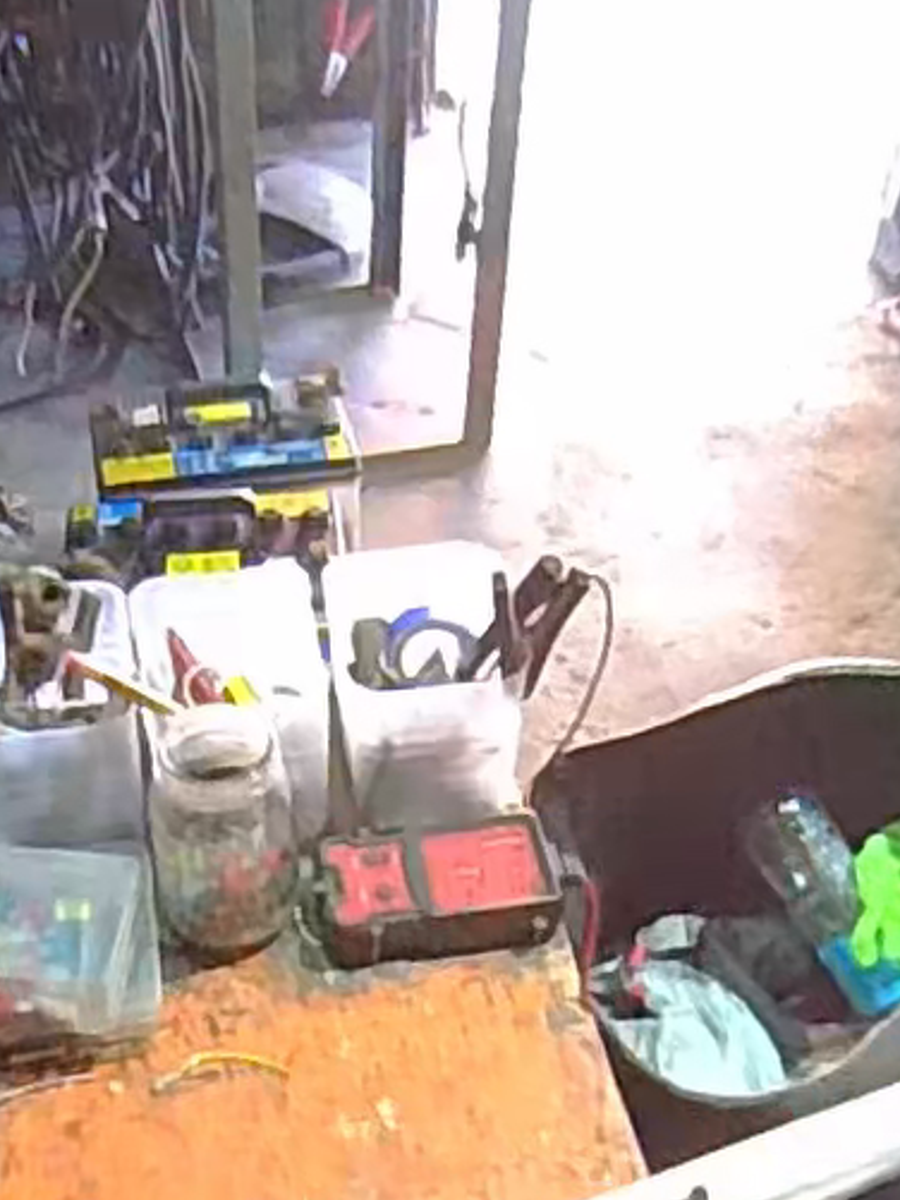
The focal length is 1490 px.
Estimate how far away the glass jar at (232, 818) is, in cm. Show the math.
Opposite edges: (205, 704), (235, 960)
Real size ≈ 11.5 cm
Size in the image = √((235 − 205)² + (960 − 704)²) = 258 px
Distance = focal length × real size ÷ size in the image = 1490 × 11.5 ÷ 258 = 66.4 cm
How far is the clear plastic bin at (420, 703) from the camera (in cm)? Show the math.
Opposite edges: (411, 545), (452, 827)
Real size ≈ 14.3 cm
Size in the image = √((452 − 411)² + (827 − 545)²) = 285 px
Distance = focal length × real size ÷ size in the image = 1490 × 14.3 ÷ 285 = 74.8 cm
